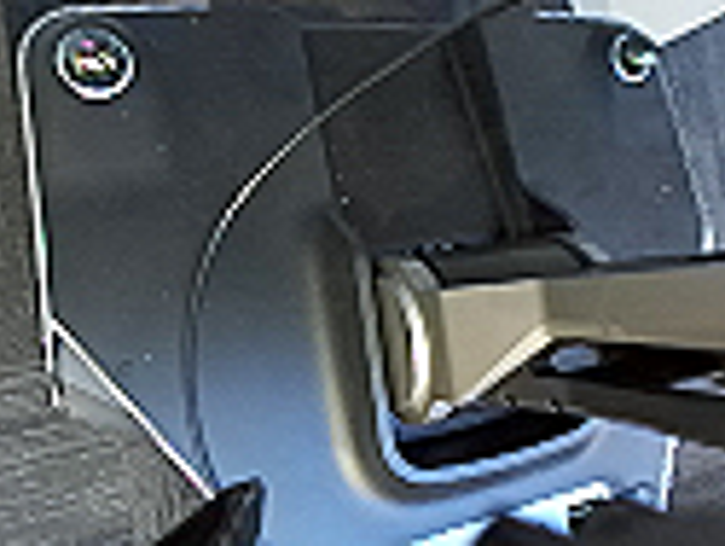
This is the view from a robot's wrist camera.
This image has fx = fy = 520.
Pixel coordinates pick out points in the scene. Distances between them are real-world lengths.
distance between point (217, 339) and point (182, 113) ... 7 inches
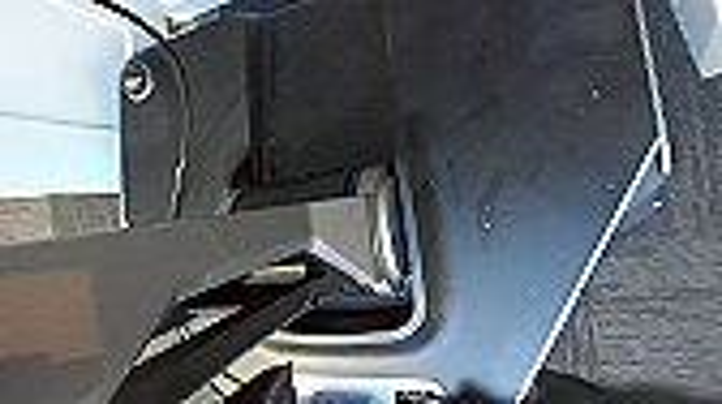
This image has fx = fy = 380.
distance between point (88, 345) and point (560, 79) ... 16 inches
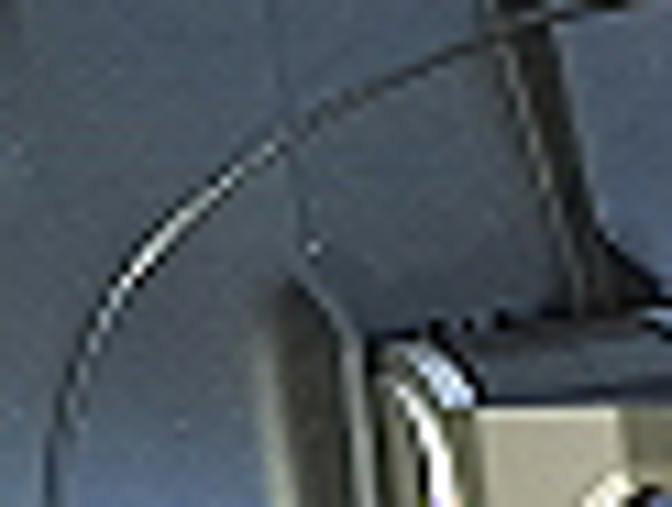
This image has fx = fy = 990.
distance between point (60, 336) and point (258, 347) ... 4 inches
